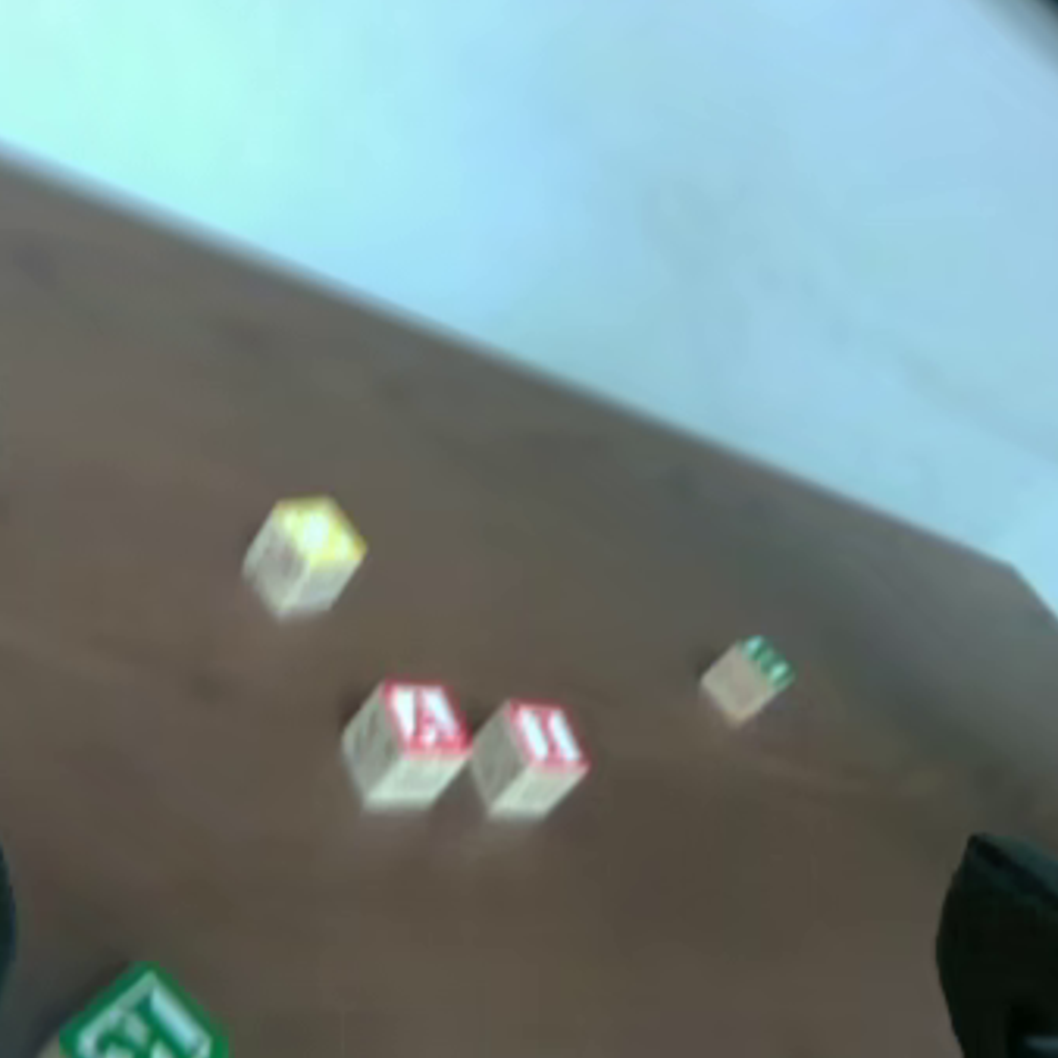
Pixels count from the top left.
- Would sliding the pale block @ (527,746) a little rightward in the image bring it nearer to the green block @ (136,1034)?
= no
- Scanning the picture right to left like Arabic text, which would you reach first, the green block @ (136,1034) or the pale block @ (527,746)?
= the pale block
